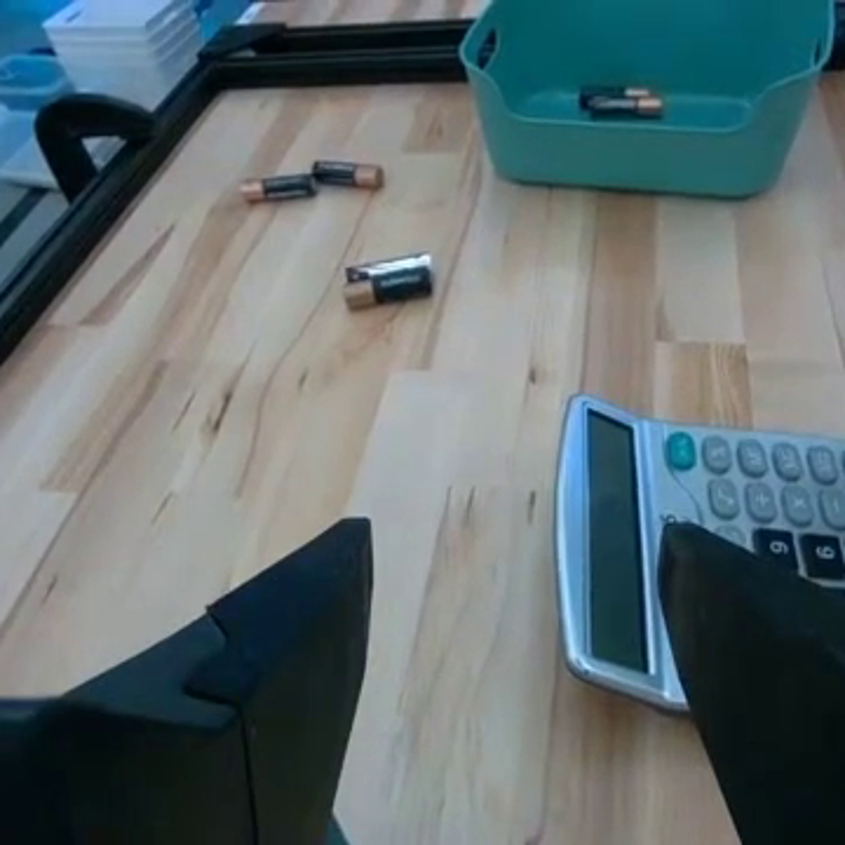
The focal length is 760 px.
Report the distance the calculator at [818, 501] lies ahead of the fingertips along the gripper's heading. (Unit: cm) Around 16.6 cm forward.
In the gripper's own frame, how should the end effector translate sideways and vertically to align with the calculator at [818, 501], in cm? Go 12.8 cm right and 6.8 cm down.
